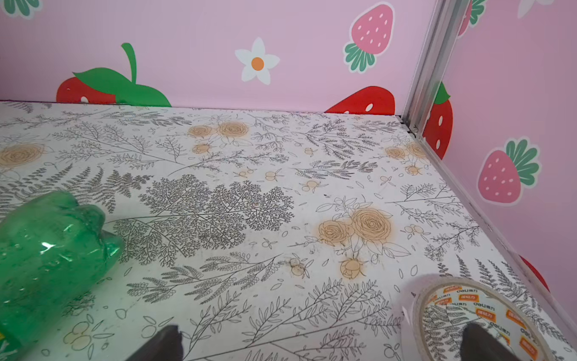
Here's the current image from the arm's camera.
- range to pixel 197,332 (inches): 7.8
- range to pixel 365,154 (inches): 14.5
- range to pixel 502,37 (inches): 12.3
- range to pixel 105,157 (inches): 13.1
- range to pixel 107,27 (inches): 15.9
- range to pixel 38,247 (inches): 7.1
